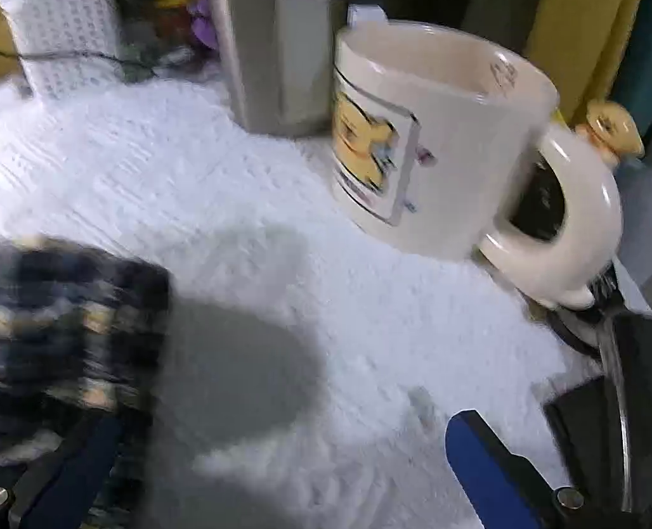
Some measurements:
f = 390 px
The segment joining the steel tumbler @ 280,9 and the cream mug @ 439,148 has a length of 0.100 meters.
The estimated depth of the steel tumbler @ 280,9 from the camera is 0.154 meters.
Looking at the spot at 359,494 and the cream mug @ 439,148, the one further back is the cream mug @ 439,148.
Comparing the spot at 378,376 with the spot at 118,110, the object at greater depth is the spot at 118,110.
